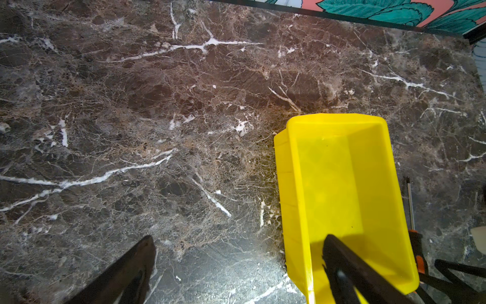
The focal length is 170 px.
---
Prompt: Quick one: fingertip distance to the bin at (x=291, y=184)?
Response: Right now, the bin at (x=291, y=184) is 16.5 centimetres from the gripper tips.

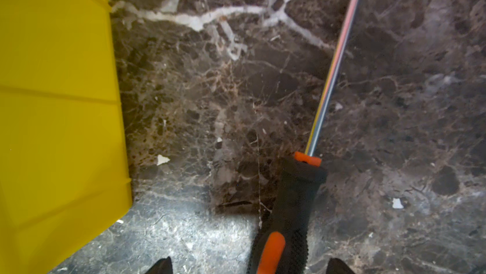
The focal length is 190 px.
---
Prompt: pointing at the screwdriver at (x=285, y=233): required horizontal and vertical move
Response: For the TCP to aim directly at the screwdriver at (x=285, y=233), the required in-plane correction is 2.1 centimetres to the right and 0.9 centimetres up.

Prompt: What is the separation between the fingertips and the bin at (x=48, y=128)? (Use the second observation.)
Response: From the end effector fingertips to the bin at (x=48, y=128) it is 9.7 centimetres.

